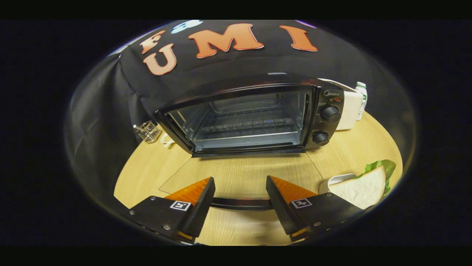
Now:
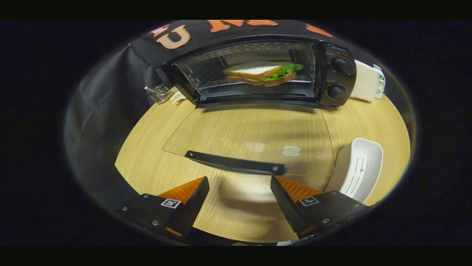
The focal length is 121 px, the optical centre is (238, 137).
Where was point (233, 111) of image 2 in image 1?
[229, 160]
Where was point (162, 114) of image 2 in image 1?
[155, 156]
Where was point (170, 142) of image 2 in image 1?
[172, 190]
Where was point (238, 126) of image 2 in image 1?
[237, 176]
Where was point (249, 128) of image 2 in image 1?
[247, 177]
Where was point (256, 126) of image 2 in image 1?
[253, 175]
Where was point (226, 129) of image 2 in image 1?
[226, 179]
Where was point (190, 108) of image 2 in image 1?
[185, 155]
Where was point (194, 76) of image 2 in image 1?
[188, 125]
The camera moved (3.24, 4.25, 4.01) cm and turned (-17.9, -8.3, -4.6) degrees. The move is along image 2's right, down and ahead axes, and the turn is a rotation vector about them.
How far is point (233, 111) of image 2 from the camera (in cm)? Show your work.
In image 1: (229, 160)
Lens distortion: too large to triangulate
Depth ~ 27.9 cm
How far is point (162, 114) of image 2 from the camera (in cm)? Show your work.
In image 1: (155, 156)
Lens distortion: too large to triangulate
Depth ~ 43.7 cm
